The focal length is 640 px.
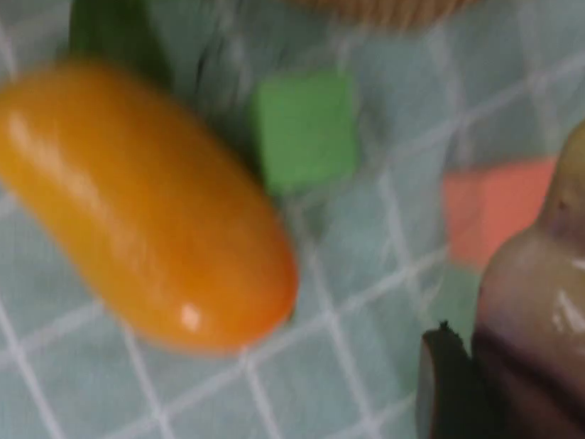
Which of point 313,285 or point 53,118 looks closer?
point 53,118

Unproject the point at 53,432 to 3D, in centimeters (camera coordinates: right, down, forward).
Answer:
(-9.6, 8.6, 25.9)

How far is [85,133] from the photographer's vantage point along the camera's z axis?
0.650 feet

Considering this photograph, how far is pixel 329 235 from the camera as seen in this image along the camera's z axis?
0.908 feet

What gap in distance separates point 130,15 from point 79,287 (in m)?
0.108

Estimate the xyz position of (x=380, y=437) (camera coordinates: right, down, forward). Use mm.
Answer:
(40, 99, 291)

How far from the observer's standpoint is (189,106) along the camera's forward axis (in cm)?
25.7

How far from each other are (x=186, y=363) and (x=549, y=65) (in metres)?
0.206

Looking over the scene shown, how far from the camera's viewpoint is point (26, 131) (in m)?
0.198

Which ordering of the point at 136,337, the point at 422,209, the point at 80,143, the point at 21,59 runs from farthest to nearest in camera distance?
the point at 422,209 → the point at 136,337 → the point at 21,59 → the point at 80,143

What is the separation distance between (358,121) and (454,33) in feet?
0.186

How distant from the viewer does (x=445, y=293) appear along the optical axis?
0.959 feet

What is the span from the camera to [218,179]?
0.212m

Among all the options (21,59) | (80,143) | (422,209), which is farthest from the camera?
(422,209)

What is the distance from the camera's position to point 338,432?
0.939 ft

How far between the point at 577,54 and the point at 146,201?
209 mm

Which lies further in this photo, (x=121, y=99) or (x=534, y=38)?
(x=534, y=38)

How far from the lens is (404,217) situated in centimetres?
28.4

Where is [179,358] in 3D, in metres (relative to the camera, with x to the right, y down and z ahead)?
(-0.047, 0.058, 0.267)

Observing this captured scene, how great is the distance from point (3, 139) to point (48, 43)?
2.33 inches

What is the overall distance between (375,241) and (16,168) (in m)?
0.149

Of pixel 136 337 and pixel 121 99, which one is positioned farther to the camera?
pixel 136 337

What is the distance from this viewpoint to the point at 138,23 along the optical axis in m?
0.249
